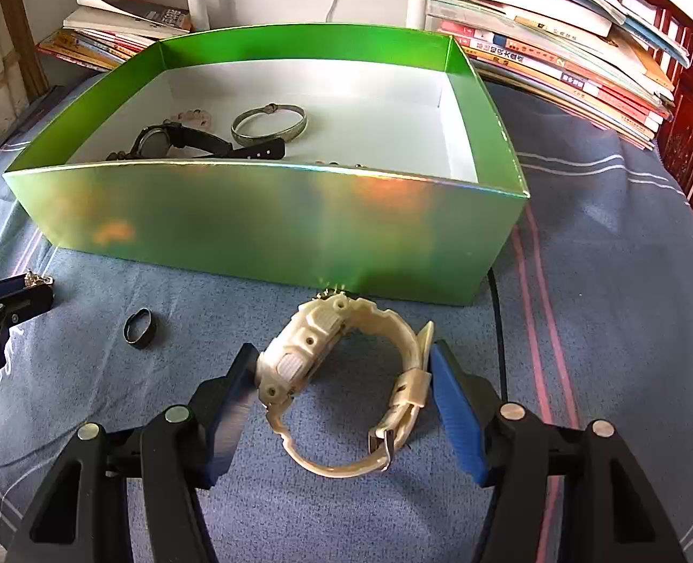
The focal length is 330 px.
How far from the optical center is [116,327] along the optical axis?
0.144 metres

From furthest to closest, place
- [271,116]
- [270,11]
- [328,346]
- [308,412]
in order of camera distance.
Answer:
1. [270,11]
2. [271,116]
3. [308,412]
4. [328,346]

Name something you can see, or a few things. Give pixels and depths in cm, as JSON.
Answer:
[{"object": "green box", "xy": [271, 227], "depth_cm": 12.3}, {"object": "cream plastic watch", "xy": [308, 345], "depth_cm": 10.1}]

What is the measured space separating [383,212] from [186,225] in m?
0.083

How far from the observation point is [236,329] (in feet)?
0.485

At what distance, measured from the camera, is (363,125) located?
0.776 ft

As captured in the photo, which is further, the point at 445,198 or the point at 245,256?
the point at 245,256

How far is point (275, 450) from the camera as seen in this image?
11.9 cm

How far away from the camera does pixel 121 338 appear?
141mm

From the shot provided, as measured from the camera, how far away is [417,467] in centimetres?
11.5

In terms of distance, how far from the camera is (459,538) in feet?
0.316

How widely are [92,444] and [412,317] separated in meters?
0.136

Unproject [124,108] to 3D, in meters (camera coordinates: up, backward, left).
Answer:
(0.147, -0.208, 0.193)

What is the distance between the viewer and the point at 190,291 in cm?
15.8

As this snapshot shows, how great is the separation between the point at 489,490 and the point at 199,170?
0.165 meters

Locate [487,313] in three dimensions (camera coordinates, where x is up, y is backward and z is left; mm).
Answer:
(-16, -152, -69)

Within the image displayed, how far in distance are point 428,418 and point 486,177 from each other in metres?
0.107

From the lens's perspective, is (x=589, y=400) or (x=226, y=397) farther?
(x=589, y=400)
